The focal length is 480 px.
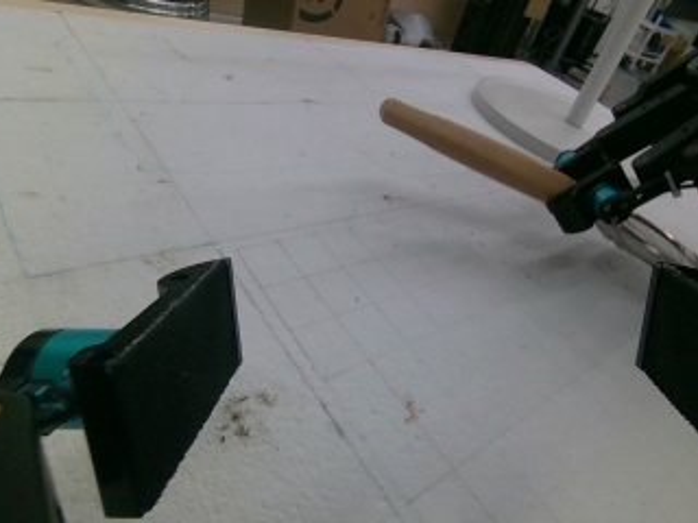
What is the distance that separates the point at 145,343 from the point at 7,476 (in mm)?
22

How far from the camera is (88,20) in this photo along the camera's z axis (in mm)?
361

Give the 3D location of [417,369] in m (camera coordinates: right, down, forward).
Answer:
(0.027, 0.042, 0.182)

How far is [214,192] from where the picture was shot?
237mm

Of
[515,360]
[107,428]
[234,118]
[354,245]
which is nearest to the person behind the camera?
[107,428]

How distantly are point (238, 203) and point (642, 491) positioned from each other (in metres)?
0.21

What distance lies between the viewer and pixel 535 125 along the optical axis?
1.391 feet

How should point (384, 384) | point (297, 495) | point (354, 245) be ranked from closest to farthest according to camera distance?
point (297, 495)
point (384, 384)
point (354, 245)

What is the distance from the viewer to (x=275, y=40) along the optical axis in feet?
1.49

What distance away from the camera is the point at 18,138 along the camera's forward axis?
230 mm

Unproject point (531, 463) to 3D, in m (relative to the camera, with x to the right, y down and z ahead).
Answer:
(0.064, 0.071, 0.161)

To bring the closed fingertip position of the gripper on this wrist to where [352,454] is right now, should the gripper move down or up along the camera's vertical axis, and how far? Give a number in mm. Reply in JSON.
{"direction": "down", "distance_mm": 53}

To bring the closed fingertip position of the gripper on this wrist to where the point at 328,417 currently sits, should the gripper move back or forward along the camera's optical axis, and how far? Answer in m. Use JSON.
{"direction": "forward", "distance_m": 0.044}

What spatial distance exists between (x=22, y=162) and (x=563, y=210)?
0.839ft

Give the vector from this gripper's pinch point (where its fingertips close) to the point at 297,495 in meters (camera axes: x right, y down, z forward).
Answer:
(-0.034, 0.058, 0.022)

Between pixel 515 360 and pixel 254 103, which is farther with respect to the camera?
pixel 254 103

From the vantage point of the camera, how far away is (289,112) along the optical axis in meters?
0.34

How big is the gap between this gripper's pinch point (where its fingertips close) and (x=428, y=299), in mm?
106

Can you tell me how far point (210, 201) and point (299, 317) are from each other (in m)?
0.08

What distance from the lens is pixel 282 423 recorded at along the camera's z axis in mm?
150

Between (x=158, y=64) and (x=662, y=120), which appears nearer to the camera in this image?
(x=662, y=120)

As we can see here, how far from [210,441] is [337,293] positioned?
8.2cm

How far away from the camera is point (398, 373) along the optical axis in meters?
0.18

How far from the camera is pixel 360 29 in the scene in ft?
6.38

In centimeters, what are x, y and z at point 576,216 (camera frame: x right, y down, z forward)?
(12.1, -2.4, 24.0)

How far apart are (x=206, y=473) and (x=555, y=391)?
138mm

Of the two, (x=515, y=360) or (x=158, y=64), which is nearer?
(x=515, y=360)
